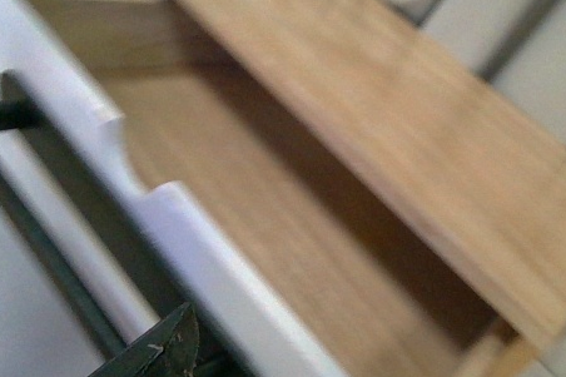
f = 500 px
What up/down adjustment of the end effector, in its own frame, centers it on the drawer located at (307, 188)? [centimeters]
9.9 down
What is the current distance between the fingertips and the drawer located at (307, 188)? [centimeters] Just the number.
26.3
